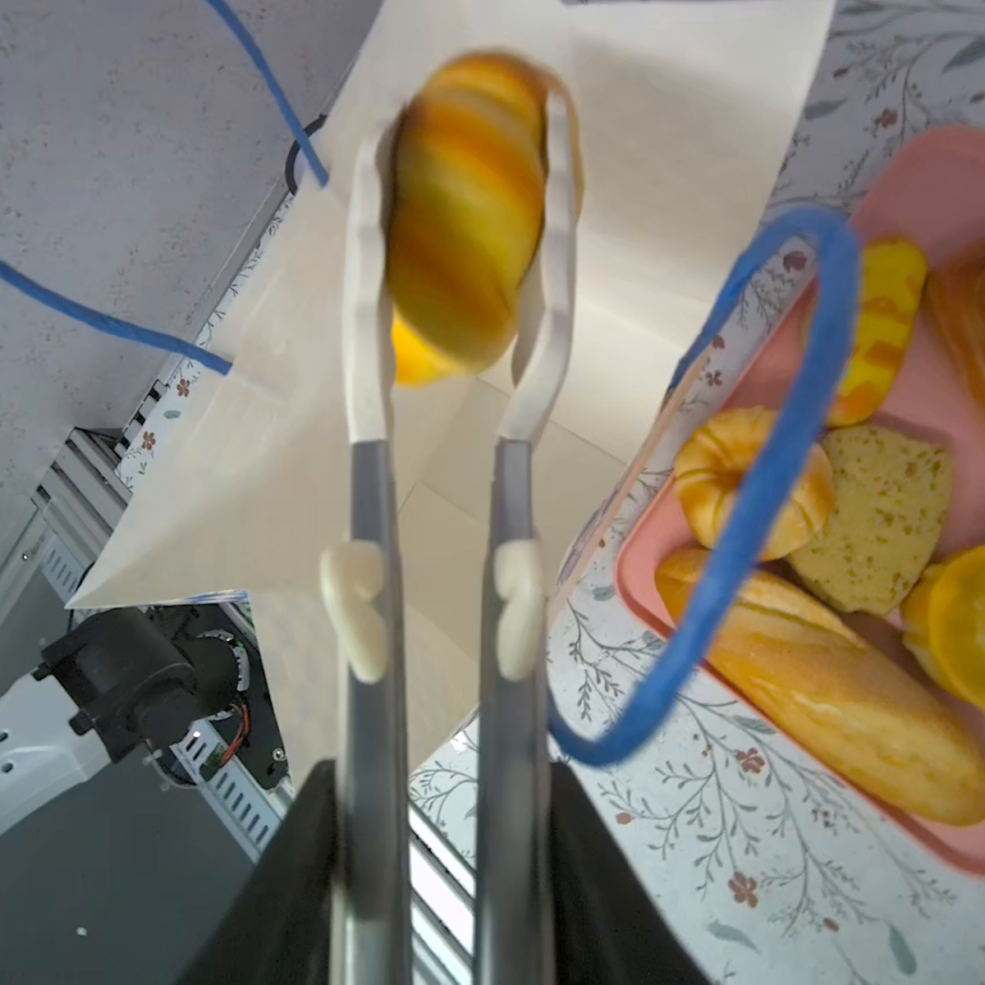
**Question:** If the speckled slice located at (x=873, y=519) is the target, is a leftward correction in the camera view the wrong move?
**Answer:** yes

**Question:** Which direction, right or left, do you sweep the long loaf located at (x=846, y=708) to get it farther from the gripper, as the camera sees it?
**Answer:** right

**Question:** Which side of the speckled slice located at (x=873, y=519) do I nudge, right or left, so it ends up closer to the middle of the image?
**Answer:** right

